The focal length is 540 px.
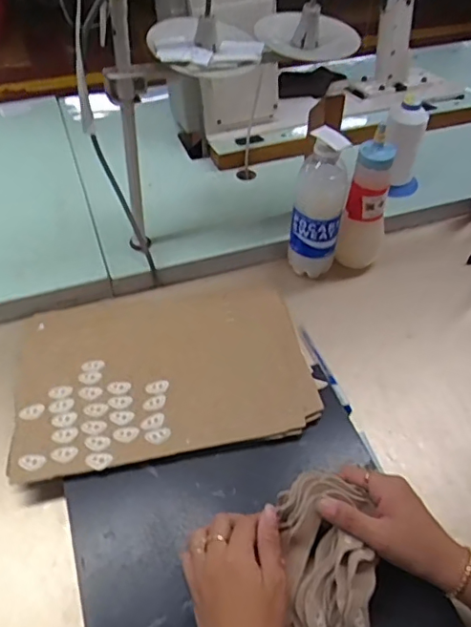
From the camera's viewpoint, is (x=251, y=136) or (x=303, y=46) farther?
(x=251, y=136)

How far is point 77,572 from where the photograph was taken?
48.6 centimetres

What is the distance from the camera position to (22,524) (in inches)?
20.91

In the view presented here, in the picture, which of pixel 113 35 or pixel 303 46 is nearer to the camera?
pixel 113 35

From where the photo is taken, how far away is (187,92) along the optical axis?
2.791ft

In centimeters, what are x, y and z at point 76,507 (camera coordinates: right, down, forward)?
(-15.2, 18.6, 52.1)

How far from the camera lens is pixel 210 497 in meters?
0.531

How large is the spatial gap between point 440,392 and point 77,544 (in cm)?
42.4

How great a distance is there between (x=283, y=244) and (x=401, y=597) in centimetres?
47.2

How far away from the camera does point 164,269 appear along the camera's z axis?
746 mm

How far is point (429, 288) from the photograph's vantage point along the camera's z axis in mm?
747

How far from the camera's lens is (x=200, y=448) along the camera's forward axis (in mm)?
549

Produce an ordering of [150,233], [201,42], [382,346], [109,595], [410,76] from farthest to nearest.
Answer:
[410,76]
[150,233]
[382,346]
[201,42]
[109,595]

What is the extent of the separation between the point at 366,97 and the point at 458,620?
2.906 feet

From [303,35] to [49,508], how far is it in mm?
593

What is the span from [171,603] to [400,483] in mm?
226

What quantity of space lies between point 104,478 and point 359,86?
0.869 m

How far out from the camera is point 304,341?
2.184 ft

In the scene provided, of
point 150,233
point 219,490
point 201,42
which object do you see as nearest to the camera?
point 219,490

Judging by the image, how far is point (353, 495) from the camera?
1.530ft

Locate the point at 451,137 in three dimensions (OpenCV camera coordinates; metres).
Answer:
(0.398, -0.324, 1.003)

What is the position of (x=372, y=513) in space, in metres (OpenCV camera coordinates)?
(0.117, 0.171, 0.462)

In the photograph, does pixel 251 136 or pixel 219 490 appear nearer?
pixel 219 490
